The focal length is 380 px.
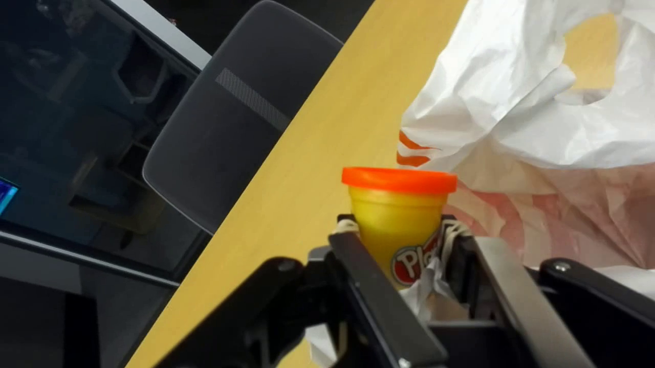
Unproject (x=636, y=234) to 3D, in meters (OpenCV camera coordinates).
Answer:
(0.234, 0.037, 0.285)

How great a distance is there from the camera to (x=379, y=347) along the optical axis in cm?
8.0

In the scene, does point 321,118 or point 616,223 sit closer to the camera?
point 616,223

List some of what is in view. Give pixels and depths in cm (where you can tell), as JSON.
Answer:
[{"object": "white bag", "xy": [542, 133]}, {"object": "table", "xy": [307, 184], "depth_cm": 59.0}, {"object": "chair", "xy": [230, 122], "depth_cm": 81.3}, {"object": "orange-lidded yellow tub", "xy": [398, 212], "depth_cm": 14.5}]

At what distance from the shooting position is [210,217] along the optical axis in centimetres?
78.4

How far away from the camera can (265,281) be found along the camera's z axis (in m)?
0.108

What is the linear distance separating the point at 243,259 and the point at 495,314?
56.2cm

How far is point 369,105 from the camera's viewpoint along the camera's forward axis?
0.589m

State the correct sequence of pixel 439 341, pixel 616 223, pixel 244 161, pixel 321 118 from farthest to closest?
pixel 244 161
pixel 321 118
pixel 616 223
pixel 439 341

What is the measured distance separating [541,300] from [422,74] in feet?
1.683

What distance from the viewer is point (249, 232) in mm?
635

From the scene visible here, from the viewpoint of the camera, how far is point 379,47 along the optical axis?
25.81 inches

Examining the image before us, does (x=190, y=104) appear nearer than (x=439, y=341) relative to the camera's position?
No

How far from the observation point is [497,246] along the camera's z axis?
0.431ft

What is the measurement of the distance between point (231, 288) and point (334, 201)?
0.242m

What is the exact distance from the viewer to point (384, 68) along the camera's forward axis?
615mm

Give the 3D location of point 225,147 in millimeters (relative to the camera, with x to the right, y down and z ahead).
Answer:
(-222, -82, 806)

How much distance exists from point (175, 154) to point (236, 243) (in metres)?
0.241
